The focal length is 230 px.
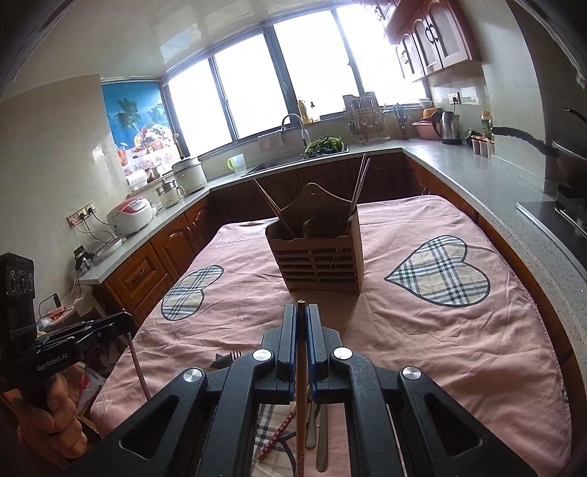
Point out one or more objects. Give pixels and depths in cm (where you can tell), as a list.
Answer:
- patterned chopstick (275, 434): 20.5 cm
- knife (322, 440): 19.0 cm
- sink (293, 161)
- light wooden chopstick (301, 396)

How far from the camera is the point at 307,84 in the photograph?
1.691m

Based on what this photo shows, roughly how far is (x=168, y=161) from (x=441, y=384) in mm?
2656

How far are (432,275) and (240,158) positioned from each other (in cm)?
185.8

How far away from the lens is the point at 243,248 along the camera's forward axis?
65.3 centimetres

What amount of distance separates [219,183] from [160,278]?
0.917 metres

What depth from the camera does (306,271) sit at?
397 millimetres

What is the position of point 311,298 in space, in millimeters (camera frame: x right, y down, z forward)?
(24, 84, 406)

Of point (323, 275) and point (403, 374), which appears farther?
point (323, 275)

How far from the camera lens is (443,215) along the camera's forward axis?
0.510 meters

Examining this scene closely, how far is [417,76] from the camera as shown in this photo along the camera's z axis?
103.2cm

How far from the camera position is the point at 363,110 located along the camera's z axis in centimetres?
143.3

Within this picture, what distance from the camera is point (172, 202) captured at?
1.533m

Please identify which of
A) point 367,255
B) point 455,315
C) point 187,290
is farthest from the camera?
point 187,290

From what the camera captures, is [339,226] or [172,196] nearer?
[339,226]

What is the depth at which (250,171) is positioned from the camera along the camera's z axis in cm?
174.7

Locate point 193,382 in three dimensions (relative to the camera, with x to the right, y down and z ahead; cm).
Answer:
(-3.5, 4.3, 6.0)

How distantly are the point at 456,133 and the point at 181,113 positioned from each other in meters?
2.691
